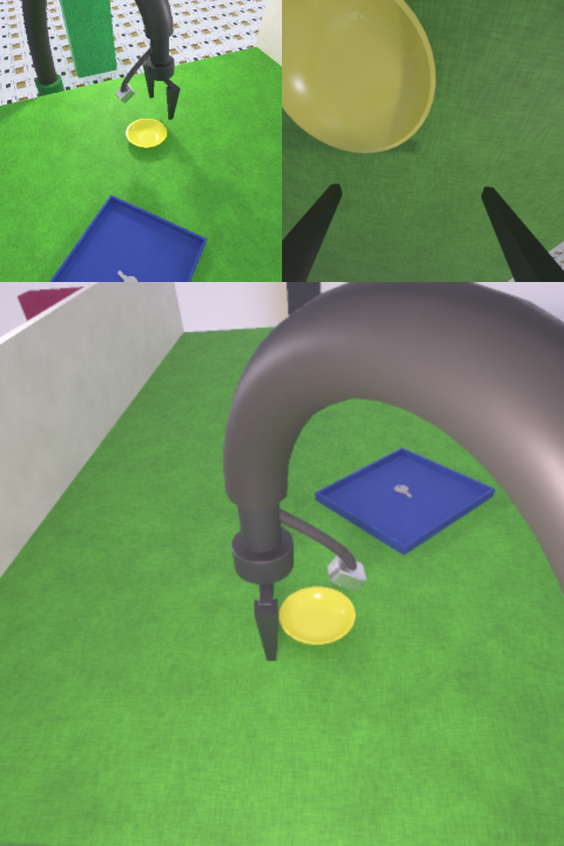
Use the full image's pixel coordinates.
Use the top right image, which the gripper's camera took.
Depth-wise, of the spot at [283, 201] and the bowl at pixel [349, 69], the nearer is the bowl at pixel [349, 69].
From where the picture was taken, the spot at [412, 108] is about 124 millimeters away.
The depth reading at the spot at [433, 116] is 144 millimeters.
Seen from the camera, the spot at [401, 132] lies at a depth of 128 millimeters.
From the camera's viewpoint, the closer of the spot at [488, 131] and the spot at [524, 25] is the spot at [524, 25].
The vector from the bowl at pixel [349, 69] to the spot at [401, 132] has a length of 62 millimeters.
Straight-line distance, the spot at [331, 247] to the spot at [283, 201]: 143 millimeters.
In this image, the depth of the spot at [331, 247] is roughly 281 millimeters.
